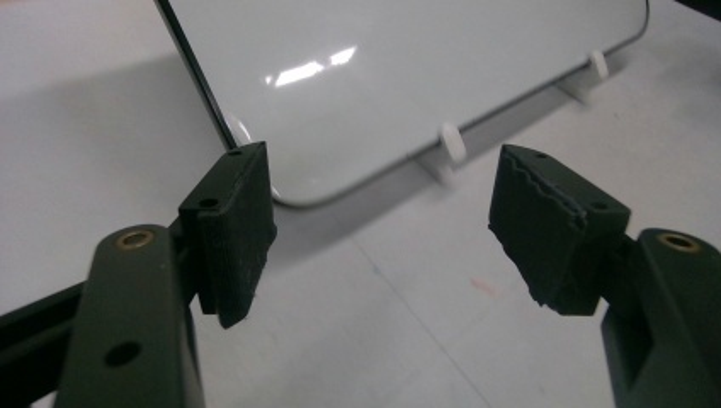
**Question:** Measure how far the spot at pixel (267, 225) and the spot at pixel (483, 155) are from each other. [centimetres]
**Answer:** 18.9 centimetres

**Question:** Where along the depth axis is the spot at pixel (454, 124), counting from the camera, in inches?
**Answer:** 8.5 inches

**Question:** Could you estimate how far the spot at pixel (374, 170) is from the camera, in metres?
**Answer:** 0.190 metres

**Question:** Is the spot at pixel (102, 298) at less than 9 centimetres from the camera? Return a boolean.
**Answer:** True

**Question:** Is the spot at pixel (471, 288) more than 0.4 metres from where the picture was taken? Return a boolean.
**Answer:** False

